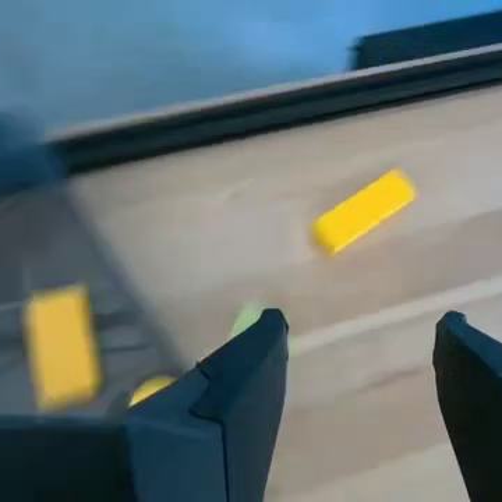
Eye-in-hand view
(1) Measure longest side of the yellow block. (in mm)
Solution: 83 millimeters.
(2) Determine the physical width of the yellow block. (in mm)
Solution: 27 millimeters.
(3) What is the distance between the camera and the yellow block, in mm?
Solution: 314 millimeters.
